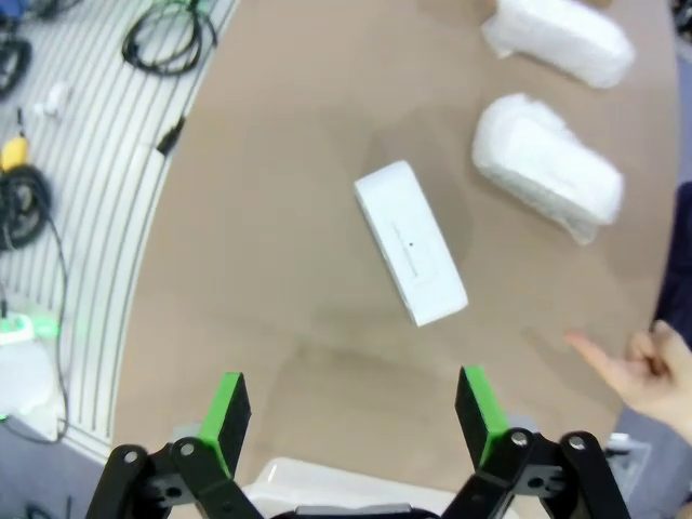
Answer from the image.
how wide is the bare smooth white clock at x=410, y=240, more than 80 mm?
no
